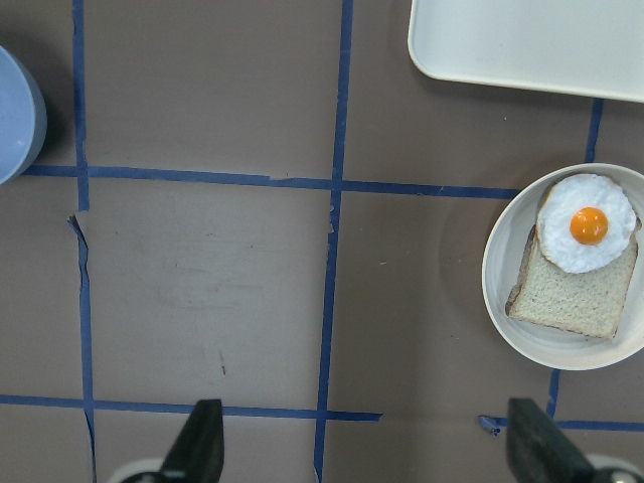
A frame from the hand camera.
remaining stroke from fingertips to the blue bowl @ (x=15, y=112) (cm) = 27.5
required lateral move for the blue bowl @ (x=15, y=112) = left
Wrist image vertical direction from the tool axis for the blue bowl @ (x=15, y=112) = up
